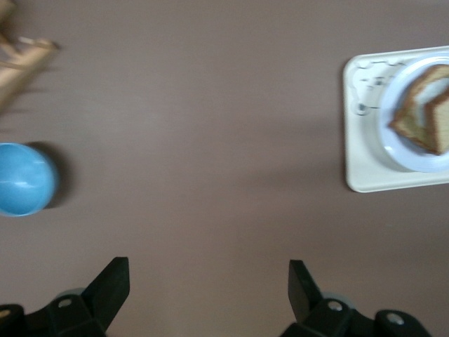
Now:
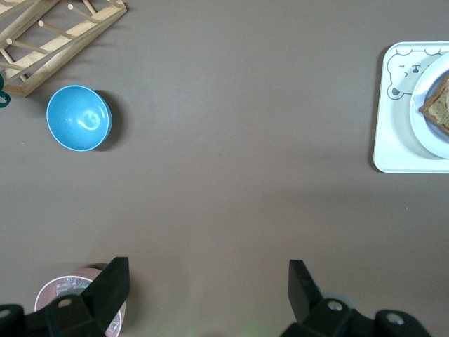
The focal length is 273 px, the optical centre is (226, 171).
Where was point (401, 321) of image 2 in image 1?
on the gripper
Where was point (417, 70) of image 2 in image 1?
[380, 82]
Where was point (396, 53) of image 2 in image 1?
[357, 66]
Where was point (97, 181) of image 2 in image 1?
[50, 241]
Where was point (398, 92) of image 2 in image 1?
[364, 107]
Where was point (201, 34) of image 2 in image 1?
[144, 68]
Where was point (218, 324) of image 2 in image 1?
out of view
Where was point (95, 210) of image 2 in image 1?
[52, 273]
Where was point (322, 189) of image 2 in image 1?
[298, 217]
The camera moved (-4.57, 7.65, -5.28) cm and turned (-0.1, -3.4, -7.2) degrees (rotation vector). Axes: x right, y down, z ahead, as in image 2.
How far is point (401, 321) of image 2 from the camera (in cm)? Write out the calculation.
Same point in image 1: it moves with the camera, so can't triangulate
Depth ≈ 9.5 cm
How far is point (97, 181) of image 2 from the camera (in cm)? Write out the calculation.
Same point in image 1: (50, 241)
Lens distortion: small
Without the rotation = (50, 241) rotated by (0.1, 3.4, 7.2) degrees = (65, 217)
Disparity in y = 217 - 181 = 36 px
Pixels from centre = 217 - 171 = 46 px
Depth = (focal length * move down - pixels from centre * move ahead) / disparity = (273 * 7.65 - 46 * (-5.28)) / 36 = (2088.45 - (-242.88)) / 36 = 2331.33 / 36 = 64.8 cm
